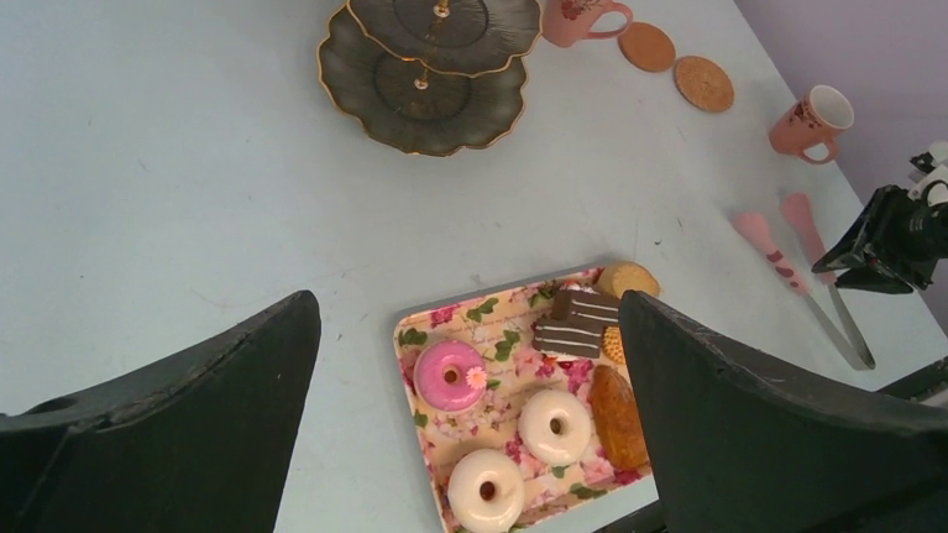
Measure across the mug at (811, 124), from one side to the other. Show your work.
True size ≈ 7.5 cm
Edge pixels: (791, 107), (835, 145)
Size in the image = √((835 - 791)² + (145 - 107)²) = 58 px
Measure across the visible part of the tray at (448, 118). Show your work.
True size ≈ 23.1 cm
Edge pixels: (319, 63), (515, 121)
Size in the image = √((515 - 319)² + (121 - 63)²) = 204 px
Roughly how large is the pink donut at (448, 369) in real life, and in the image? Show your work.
True size ≈ 6.6 cm
Edge pixels: (424, 350), (476, 401)
Size in the image = √((476 - 424)² + (401 - 350)²) = 73 px
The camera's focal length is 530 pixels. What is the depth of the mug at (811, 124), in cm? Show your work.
Depth = focal length · true size / size in the image = 530 · 7.5 / 58 = 68.5 cm
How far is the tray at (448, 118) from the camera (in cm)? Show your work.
Depth = focal length · true size / size in the image = 530 · 23.1 / 204 = 60.0 cm
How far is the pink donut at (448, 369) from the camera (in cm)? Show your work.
Depth = focal length · true size / size in the image = 530 · 6.6 / 73 = 47.9 cm
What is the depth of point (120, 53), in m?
0.569
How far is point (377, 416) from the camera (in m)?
0.489
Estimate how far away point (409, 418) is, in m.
0.495
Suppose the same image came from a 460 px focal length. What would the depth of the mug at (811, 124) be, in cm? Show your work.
Depth = focal length · true size / size in the image = 460 · 7.5 / 58 = 59.5 cm
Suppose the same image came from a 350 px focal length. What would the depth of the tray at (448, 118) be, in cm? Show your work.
Depth = focal length · true size / size in the image = 350 · 23.1 / 204 = 39.6 cm
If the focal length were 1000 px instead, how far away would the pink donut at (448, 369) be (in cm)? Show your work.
Depth = focal length · true size / size in the image = 1000 · 6.6 / 73 = 90.4 cm
